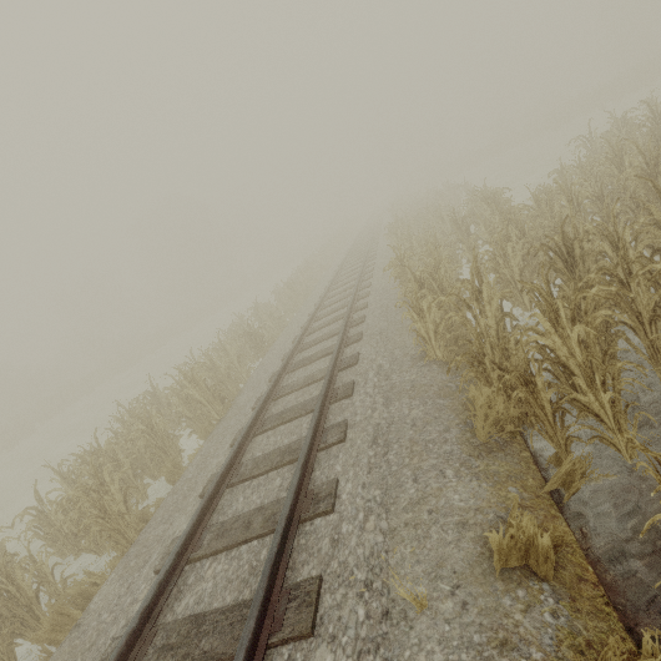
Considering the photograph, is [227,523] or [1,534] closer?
[227,523]

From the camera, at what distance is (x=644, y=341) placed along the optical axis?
4.37 meters

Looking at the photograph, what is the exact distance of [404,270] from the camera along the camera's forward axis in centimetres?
980

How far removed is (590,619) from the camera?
288 centimetres

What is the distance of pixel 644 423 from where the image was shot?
423 cm

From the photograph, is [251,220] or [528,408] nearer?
[528,408]

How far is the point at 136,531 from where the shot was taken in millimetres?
6902

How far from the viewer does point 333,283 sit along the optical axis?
56.7ft

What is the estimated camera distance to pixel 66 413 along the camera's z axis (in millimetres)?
34578

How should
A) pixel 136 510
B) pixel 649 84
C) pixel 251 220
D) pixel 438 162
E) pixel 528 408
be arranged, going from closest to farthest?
pixel 528 408 < pixel 136 510 < pixel 649 84 < pixel 438 162 < pixel 251 220

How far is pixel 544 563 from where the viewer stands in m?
3.07

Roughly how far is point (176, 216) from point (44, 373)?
23789 mm

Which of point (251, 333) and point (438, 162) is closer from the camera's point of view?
point (251, 333)

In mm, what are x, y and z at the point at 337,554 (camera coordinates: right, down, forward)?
(67, 2061, 3846)

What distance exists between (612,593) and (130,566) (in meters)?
5.80

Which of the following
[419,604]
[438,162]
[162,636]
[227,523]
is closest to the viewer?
[419,604]

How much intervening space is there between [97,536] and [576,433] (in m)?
7.48

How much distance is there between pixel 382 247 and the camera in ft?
67.1

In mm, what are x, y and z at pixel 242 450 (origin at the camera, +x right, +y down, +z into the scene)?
(-1446, 1960, 6758)
